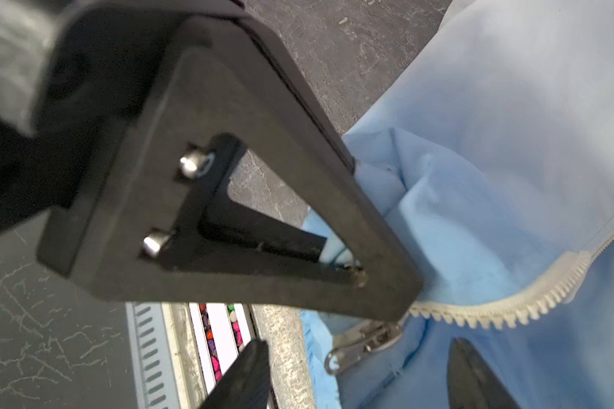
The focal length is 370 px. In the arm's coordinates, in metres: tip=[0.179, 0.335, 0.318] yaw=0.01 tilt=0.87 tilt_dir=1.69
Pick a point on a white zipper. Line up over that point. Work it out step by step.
White zipper: at (508, 310)
Where the gripper would land: (358, 356)
Gap right in the picture ≈ 0.041 m
Gap up in the picture ≈ 0.011 m
Picture right, in the arm's axes = (cos(yaw), sin(yaw)) = (cos(0.01), sin(0.01)) = (1.000, 0.010)
Picture up, in the arm's axes = (-sin(yaw), cos(yaw)) = (-0.010, 1.000)
Move = gap right × picture right + gap up × picture up = 0.041 × (1.000, 0.010) + 0.011 × (-0.010, 1.000) = (0.041, 0.011) m
New position = tip + move = (0.179, 0.335) + (0.041, 0.011) = (0.220, 0.346) m
Length of the move = √(0.041² + 0.011²) = 0.042 m
Lined up to begin with (within 0.02 m)? 0.042 ≥ 0.02, so no
